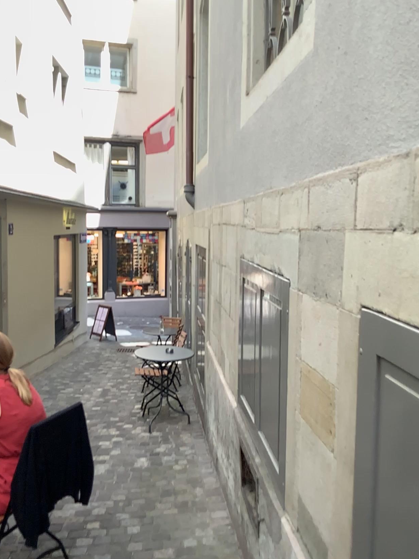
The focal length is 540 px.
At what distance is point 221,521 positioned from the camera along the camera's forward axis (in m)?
3.18

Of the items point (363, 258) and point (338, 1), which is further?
point (338, 1)

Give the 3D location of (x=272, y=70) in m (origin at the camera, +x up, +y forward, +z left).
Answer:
(0.89, 2.30, -0.27)

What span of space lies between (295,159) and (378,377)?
3.16 ft

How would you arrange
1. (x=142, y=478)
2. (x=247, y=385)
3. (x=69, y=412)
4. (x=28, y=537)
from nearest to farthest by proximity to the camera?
(x=28, y=537), (x=69, y=412), (x=247, y=385), (x=142, y=478)

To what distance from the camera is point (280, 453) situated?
80.9 inches

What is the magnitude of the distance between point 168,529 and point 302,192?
226 cm

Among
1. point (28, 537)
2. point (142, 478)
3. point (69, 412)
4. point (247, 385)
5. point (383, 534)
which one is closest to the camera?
point (383, 534)

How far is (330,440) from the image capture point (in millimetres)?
1488

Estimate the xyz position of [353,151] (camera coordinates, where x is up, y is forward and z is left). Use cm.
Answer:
(32, 135, -36)

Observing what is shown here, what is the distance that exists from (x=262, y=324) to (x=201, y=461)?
2184 millimetres

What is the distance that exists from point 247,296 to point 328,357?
1.34 m

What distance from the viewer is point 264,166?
2.44 metres

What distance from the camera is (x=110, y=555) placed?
9.39 feet

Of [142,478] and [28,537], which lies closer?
[28,537]

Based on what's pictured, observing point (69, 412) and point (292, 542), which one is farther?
point (69, 412)

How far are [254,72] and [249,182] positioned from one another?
580 millimetres

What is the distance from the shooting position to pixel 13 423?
8.07ft

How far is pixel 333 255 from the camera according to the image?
149cm

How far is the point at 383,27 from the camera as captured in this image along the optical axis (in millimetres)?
1173

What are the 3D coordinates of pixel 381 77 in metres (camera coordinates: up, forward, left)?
(0.44, 1.19, -0.38)

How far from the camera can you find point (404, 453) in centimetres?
106

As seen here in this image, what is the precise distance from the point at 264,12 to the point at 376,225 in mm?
2059
